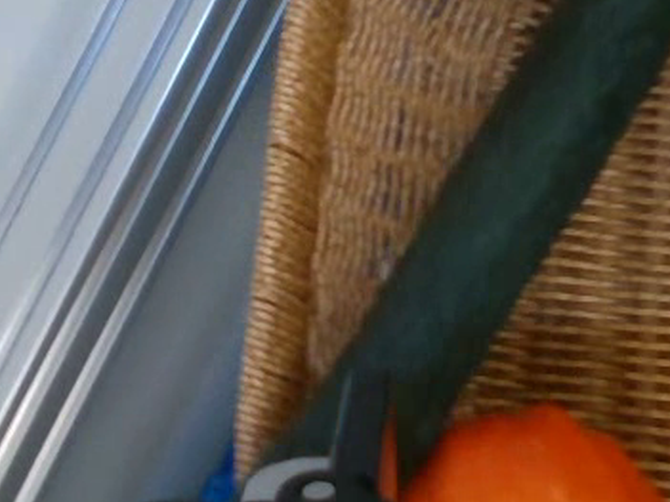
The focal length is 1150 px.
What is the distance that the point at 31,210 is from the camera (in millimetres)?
501

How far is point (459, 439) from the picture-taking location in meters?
0.32

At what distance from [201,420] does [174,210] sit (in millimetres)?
87

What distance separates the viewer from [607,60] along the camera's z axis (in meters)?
0.33

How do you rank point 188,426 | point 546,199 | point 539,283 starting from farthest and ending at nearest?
1. point 188,426
2. point 539,283
3. point 546,199

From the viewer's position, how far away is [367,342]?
1.030ft

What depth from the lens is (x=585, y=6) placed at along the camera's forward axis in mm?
333

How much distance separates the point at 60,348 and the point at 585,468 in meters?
0.25

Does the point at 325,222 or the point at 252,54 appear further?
the point at 252,54

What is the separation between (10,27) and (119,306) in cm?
13.3

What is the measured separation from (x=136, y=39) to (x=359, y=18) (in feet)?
0.53

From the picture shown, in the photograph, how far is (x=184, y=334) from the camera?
0.48 m

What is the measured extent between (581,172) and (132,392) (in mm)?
229

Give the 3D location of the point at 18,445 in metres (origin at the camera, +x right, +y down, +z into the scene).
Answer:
(-0.123, 0.076, 0.472)

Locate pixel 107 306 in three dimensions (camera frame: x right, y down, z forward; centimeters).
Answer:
(-9.3, 2.2, 48.6)

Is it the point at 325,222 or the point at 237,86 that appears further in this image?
the point at 237,86

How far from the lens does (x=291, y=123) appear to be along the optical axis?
34.1 cm

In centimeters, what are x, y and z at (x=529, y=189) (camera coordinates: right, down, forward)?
(5.5, -1.7, 32.1)

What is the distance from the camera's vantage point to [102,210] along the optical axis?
0.48 metres

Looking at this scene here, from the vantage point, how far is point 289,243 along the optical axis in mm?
337

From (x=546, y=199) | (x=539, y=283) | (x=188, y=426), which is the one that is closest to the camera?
(x=546, y=199)

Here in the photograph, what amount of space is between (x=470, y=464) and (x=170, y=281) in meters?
0.21

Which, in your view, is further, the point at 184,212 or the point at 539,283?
the point at 184,212
